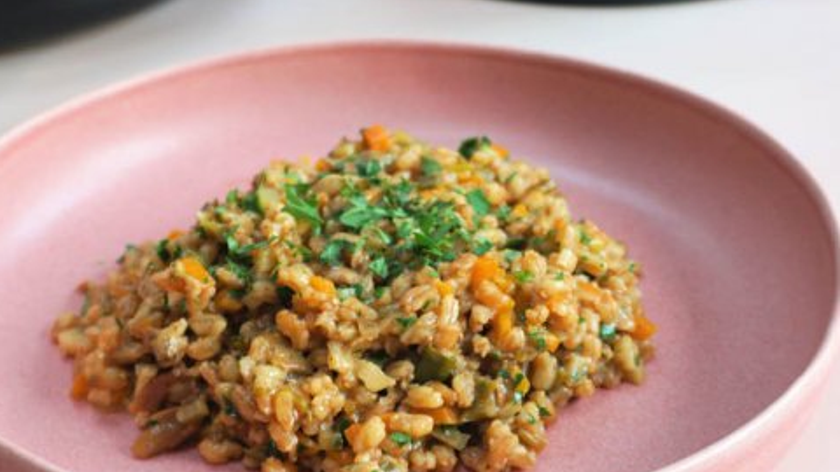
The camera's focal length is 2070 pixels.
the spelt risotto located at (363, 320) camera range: 47.5 cm.
